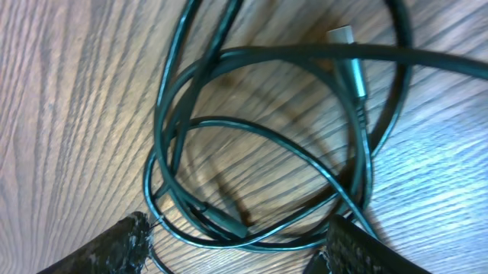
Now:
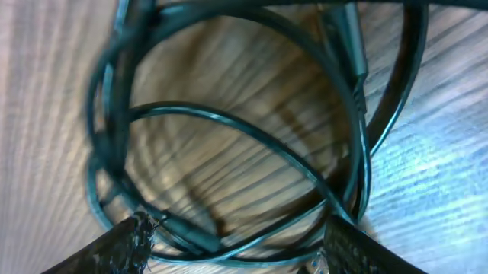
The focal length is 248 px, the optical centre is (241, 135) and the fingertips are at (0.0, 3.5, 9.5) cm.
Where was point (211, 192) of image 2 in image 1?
[239, 188]
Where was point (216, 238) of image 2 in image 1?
[244, 227]
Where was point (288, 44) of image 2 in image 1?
[305, 72]
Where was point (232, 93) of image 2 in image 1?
[260, 107]
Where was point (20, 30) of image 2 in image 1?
[87, 58]
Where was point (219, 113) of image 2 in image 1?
[248, 123]
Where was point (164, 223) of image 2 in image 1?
[202, 214]
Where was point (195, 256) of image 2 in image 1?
[226, 242]
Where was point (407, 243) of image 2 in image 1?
[406, 230]
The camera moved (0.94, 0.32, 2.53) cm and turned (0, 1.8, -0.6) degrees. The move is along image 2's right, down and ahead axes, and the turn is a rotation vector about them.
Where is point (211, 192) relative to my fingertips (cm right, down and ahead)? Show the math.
In image 1: (239, 188)
Lens distortion: small
Corrected for the turn = (239, 188) rotated by (0, -1.8, 0.6) degrees = (231, 188)
Disparity in x = 231 - 211 = 20 px
Pixels from centre = 231 - 241 = -10 px
Depth = (focal length * move right - pixels from centre * move ahead) / disparity = (248 * 0.94 - (-10) * 2.53) / 20 = (233.12 - (-25.3)) / 20 = 258.42 / 20 = 12.9 cm
Right of the camera = (x - centre x) * depth / focal length = (211 - 241) * 12.9 / 248 = -1.6 cm
Down from the camera = (y - centre y) * depth / focal length = (192 - 135) * 12.9 / 248 = 3.0 cm
From the fingertips = (right, down, depth) - fingertips = (-1.6, 3.0, 12.9) - (0.0, 3.5, 9.5) = (-1.6, -0.5, 3.4) cm
Between the fingers? no
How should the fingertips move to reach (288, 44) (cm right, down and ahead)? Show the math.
In image 1: (305, 72)
Lens distortion: small
Corrected for the turn = (305, 72) rotated by (0, -1.8, 0.6) degrees = (297, 73)
Disparity in y = 73 - 44 = 29 px
Pixels from centre = 73 - 135 = -62 px
Depth = (focal length * move down - pixels from centre * move ahead) / disparity = (248 * 0.32 - (-62) * 2.53) / 29 = (79.36 - (-156.86)) / 29 = 236.22 / 29 = 8.1 cm
Right of the camera = (x - centre x) * depth / focal length = (288 - 241) * 8.1 / 248 = 1.5 cm
Down from the camera = (y - centre y) * depth / focal length = (44 - 135) * 8.1 / 248 = -3.0 cm
From the fingertips = (right, down, depth) - fingertips = (1.5, -3.0, 8.1) - (0.0, 3.5, 9.5) = (1.5, -6.5, -1.4) cm
Between the fingers? no
